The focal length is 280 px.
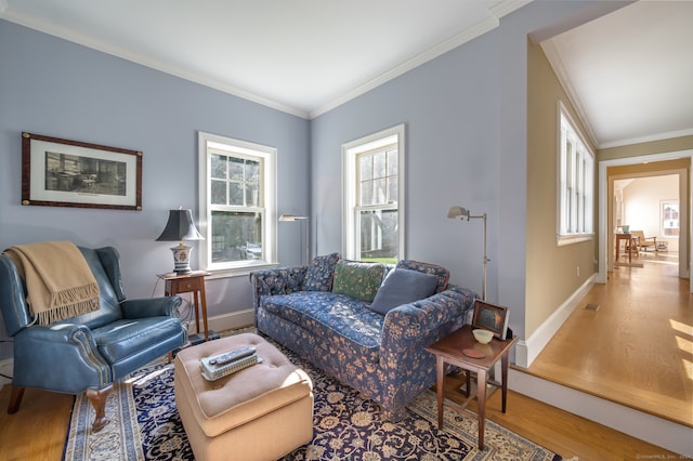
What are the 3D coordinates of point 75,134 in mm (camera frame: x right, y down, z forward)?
(-2372, -838, 2424)

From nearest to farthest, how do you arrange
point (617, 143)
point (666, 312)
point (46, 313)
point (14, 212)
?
point (46, 313)
point (14, 212)
point (666, 312)
point (617, 143)

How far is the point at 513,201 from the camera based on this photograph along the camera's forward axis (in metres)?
2.07

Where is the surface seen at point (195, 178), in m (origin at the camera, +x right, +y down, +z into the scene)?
(-1.68, -0.58, 3.08)

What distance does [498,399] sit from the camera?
1.91 metres

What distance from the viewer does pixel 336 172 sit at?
373cm

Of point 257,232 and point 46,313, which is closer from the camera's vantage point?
point 46,313

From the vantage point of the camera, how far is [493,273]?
2250 mm

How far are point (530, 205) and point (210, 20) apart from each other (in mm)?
2898

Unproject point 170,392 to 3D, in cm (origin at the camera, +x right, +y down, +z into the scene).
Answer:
(-128, 118, 202)

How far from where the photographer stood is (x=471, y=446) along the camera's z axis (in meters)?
1.50

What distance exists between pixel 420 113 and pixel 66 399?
12.1 feet

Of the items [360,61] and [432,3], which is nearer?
[432,3]

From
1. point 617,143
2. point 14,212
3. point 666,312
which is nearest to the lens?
point 14,212

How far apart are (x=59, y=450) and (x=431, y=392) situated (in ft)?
7.34

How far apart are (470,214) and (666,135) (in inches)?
189

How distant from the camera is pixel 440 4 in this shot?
2.09 meters

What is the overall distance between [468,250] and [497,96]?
1.27 meters

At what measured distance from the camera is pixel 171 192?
9.62ft

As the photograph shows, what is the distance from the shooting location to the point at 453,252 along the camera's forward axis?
99.3 inches

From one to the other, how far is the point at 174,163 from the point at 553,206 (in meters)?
3.80

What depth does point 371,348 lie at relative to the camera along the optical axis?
5.74 ft

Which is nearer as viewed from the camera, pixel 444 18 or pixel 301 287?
pixel 444 18
